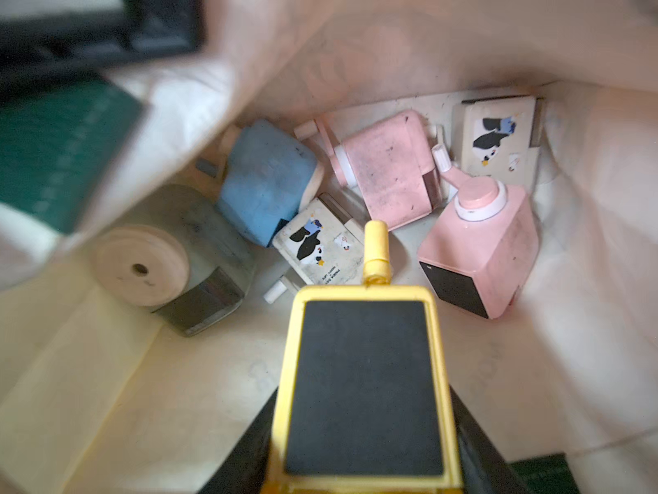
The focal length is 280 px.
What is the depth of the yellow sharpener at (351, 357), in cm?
7.5
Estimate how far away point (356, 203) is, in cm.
23.6
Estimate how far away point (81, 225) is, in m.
0.08
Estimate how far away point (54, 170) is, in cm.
6.9
